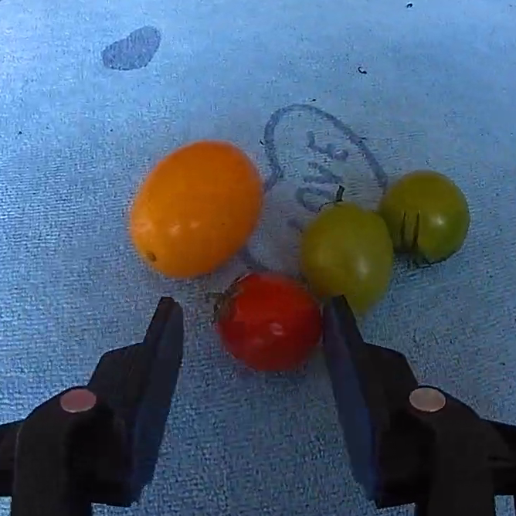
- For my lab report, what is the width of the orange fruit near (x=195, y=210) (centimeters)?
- Approximately 4.3 cm
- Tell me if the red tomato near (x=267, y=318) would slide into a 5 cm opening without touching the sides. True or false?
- True
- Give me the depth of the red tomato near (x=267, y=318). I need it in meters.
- Approximately 0.113 m
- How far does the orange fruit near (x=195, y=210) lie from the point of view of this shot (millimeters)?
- Approximately 131 mm
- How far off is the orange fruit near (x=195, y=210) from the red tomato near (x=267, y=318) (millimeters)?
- Approximately 37 mm
